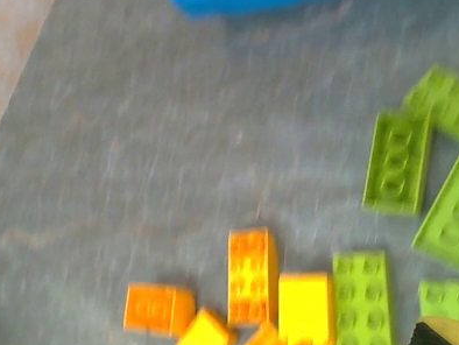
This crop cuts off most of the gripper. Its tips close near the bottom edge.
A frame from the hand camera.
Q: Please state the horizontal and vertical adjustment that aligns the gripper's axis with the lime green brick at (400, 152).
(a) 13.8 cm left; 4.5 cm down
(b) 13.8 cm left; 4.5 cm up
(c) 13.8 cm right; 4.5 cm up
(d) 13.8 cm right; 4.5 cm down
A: d
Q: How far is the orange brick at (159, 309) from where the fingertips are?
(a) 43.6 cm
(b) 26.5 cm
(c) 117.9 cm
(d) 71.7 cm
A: b
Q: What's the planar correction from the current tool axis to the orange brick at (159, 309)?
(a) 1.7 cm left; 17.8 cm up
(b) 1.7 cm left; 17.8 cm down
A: b
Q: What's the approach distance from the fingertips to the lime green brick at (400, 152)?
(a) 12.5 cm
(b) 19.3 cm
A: b
